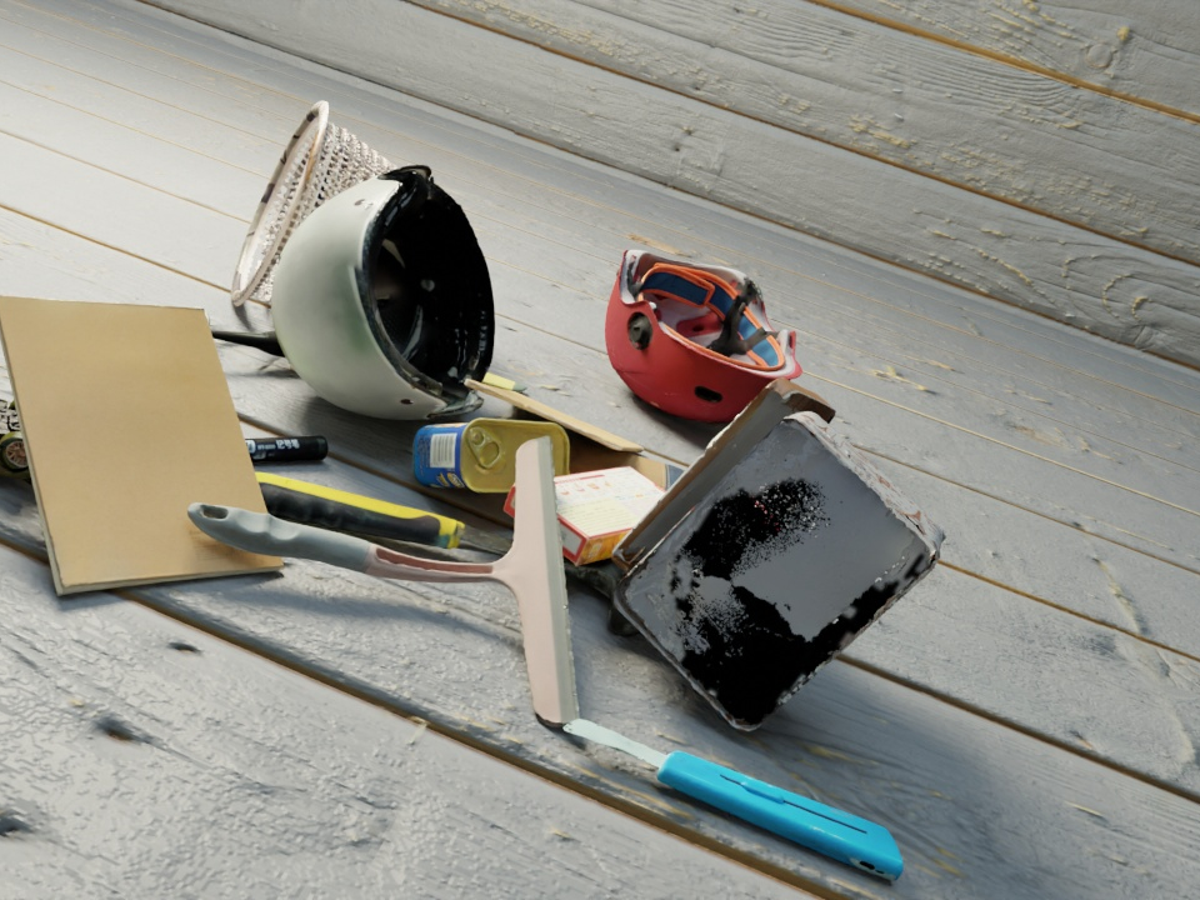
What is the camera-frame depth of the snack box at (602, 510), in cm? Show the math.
Edge pixels: (555, 492), (664, 492)
Actual size parallel to the image plane ~ 8.4 cm
Apparent size = 664 - 555 = 109 px
Focal length ~ 1150 px
Depth = focal length * actual size / apparent size = 1150 * 8.4 / 109 = 88.6 cm
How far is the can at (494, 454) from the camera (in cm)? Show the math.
Edge pixels: (412, 456), (569, 456)
Actual size parallel to the image plane ~ 12.6 cm
Apparent size = 569 - 412 = 157 px
Depth = focal length * actual size / apparent size = 1150 * 12.6 / 157 = 92.3 cm
